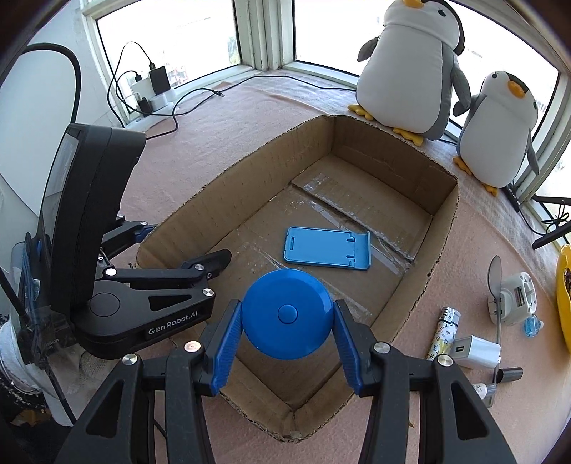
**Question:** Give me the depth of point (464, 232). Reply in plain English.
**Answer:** The distance between the lens and point (464, 232) is 0.21 metres.

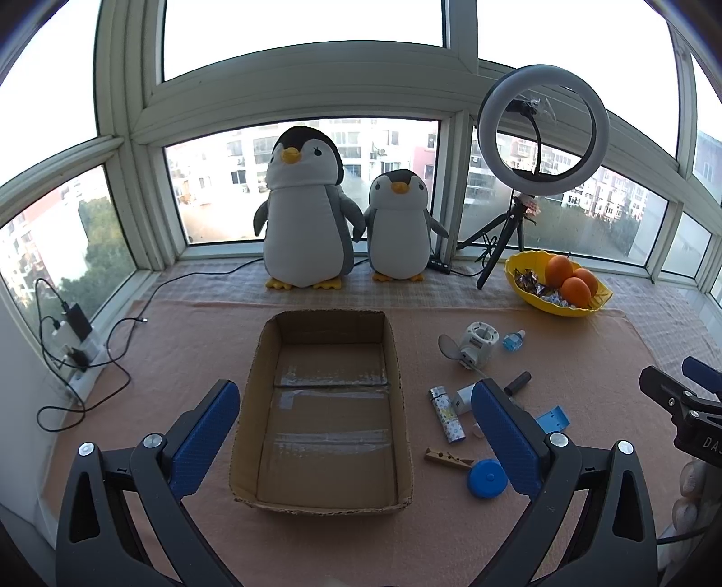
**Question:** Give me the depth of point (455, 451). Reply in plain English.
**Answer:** The distance between the lens and point (455, 451) is 0.28 metres.

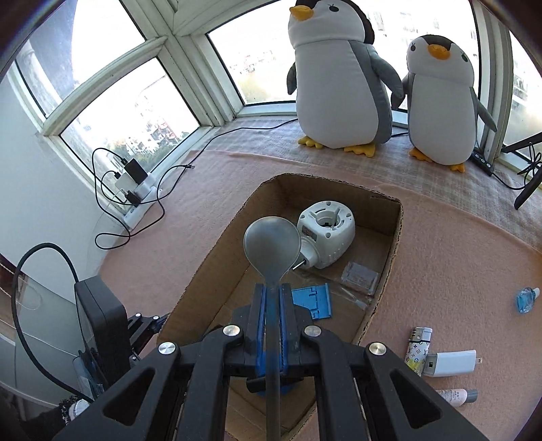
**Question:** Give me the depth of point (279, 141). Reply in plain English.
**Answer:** The distance between the lens and point (279, 141) is 0.42 metres.

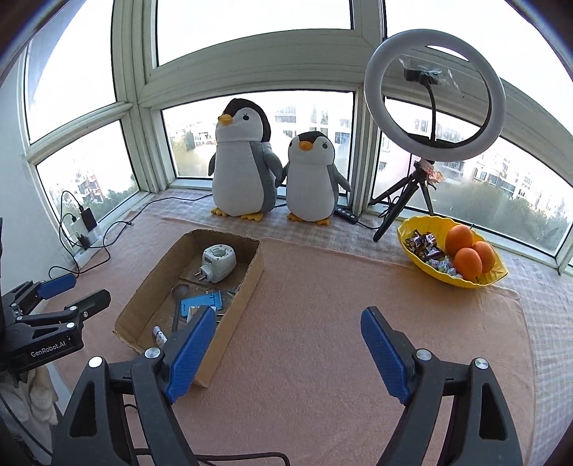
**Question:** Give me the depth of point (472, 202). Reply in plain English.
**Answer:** The distance between the lens and point (472, 202) is 0.45 metres.

